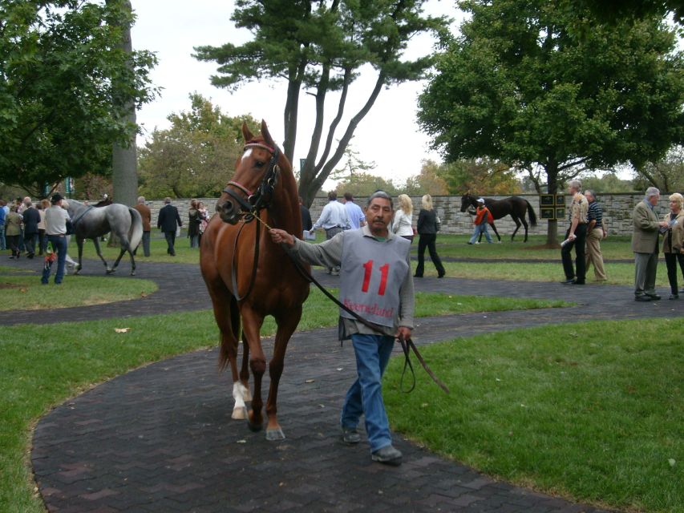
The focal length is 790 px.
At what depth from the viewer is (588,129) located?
26.5 meters

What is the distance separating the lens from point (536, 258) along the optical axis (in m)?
24.3

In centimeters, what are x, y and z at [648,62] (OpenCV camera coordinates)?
(1063, -675, 2755)

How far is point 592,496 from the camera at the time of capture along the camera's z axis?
4.63 metres

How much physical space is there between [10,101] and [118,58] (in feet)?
9.20

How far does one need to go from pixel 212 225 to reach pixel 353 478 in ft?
10.6

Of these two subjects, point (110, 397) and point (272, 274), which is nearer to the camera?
point (272, 274)

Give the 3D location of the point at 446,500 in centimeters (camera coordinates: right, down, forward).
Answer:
(61, 143, 464)

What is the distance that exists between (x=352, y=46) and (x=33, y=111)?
15886 mm

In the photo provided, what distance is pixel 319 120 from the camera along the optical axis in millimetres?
33938

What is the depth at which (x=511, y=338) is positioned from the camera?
31.5ft

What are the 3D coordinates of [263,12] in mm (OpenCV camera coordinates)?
(-3097, -9622, 31281)

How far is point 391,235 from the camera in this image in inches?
225

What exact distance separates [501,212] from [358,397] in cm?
2909

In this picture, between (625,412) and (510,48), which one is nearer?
(625,412)

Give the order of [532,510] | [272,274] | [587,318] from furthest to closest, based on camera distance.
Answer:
1. [587,318]
2. [272,274]
3. [532,510]

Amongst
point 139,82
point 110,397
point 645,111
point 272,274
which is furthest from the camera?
point 645,111

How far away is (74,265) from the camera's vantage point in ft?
68.1

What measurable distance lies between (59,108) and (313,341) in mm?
8840

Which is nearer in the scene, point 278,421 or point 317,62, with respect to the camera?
point 278,421

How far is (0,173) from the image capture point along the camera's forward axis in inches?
717

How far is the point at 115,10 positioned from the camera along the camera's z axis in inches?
653

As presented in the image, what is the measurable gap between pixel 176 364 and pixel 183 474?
396 centimetres
